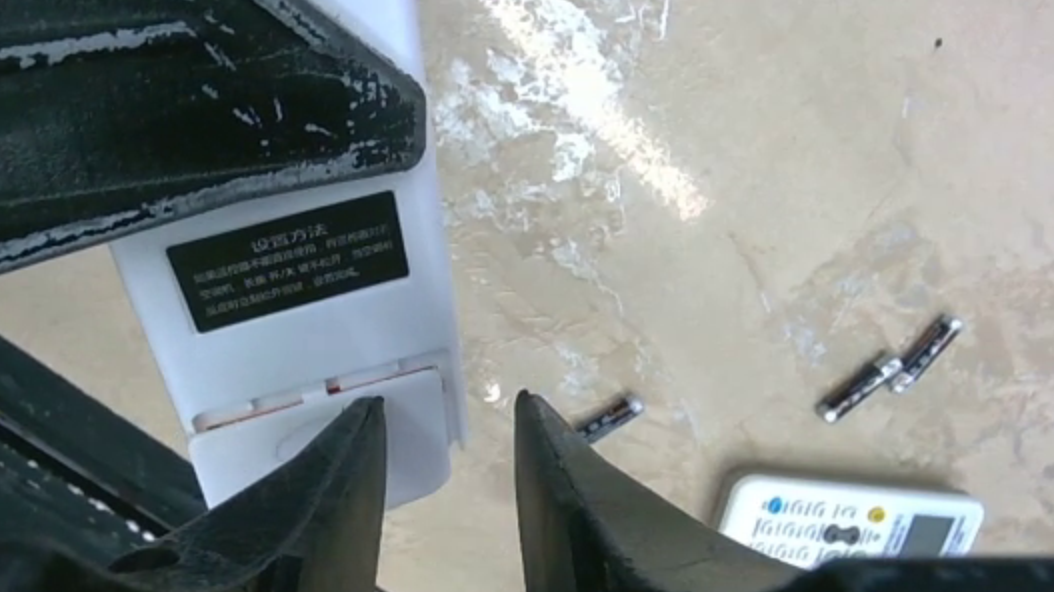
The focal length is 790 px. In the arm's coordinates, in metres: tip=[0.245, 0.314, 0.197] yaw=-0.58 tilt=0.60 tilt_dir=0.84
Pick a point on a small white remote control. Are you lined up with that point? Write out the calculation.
Small white remote control: at (807, 523)
Spot straight below the gripper: (444, 407)
Gap right in the picture ≈ 0.189 m
Gap up in the picture ≈ -0.140 m
Picture right, in the arm's axes = (cos(yaw), sin(yaw)) = (cos(-0.58), sin(-0.58)) = (0.836, -0.548)
Picture up, in the arm's axes = (-sin(yaw), cos(yaw)) = (0.548, 0.836)
Move = gap right × picture right + gap up × picture up = 0.189 × (0.836, -0.548) + (-0.140) × (0.548, 0.836) = (0.081, -0.221) m
Target = tip + move = (0.245, 0.314) + (0.081, -0.221) = (0.326, 0.093) m
Length of the move = √(0.081² + (-0.221)²) = 0.235 m
Lined up (within 0.02 m)? 0.235 ≥ 0.02, so no
